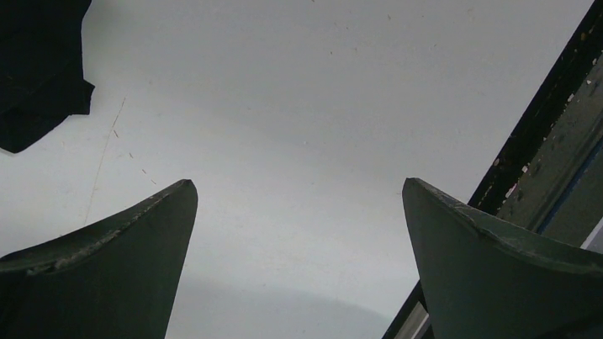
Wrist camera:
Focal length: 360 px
How much do the fingers need to go left or right to get in line with the black garment seen at (15,87)? (in mm) Roughly is fine. Just the number. Count right as positive.
-177
At what distance from the camera does the black garment seen at (15,87) appear? (in mm) Roughly is fine. Just the number.
223
